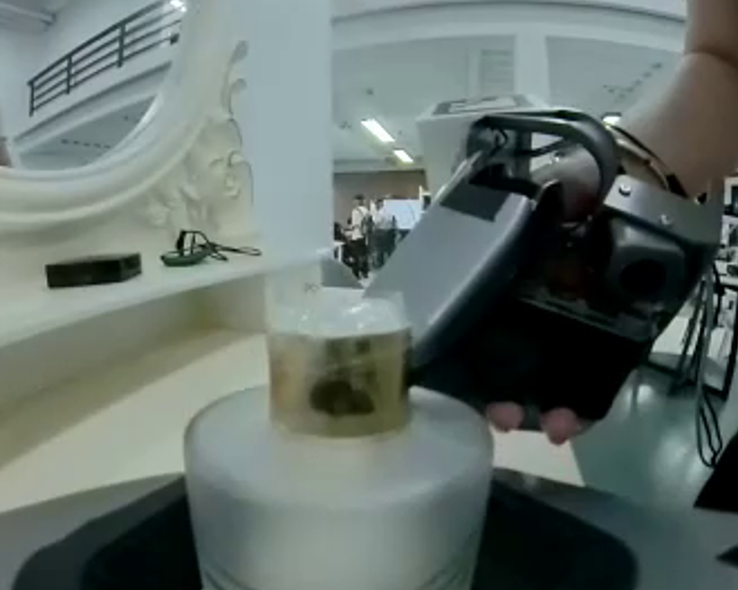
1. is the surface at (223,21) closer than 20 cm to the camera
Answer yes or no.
no
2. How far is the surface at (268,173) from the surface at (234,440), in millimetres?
563
